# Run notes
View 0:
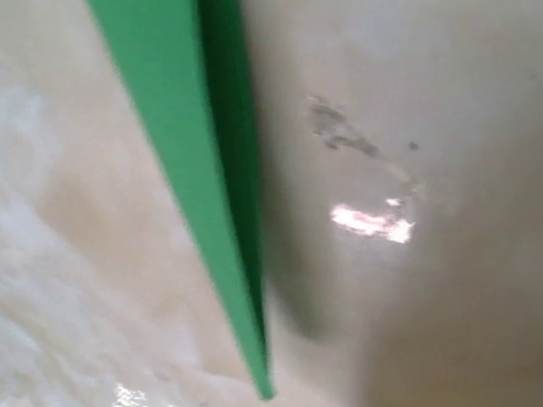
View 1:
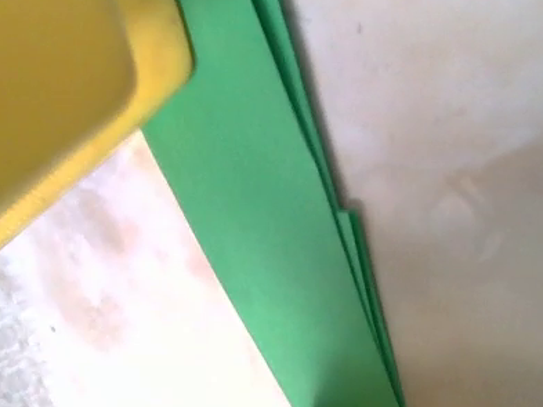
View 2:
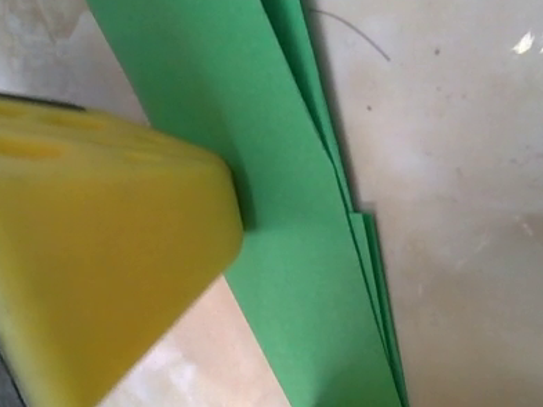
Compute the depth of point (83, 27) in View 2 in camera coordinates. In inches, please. 5 in
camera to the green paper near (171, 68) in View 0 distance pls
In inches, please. 3 in
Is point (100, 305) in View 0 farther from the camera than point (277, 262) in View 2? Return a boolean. true
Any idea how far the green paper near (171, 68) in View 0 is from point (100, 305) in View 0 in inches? 3 in
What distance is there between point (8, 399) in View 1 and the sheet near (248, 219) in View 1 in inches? 12 in
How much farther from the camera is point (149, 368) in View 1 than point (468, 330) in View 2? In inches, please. 3 in
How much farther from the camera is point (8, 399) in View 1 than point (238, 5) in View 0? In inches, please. 10 in
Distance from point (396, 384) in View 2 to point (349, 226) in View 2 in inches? 1 in
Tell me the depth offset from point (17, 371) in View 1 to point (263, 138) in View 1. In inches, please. -8 in
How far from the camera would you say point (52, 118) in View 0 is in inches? 5 in
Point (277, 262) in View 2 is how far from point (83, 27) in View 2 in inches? 3 in
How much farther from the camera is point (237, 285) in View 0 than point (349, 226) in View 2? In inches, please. 1 in
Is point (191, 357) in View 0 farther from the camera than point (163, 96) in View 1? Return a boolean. true
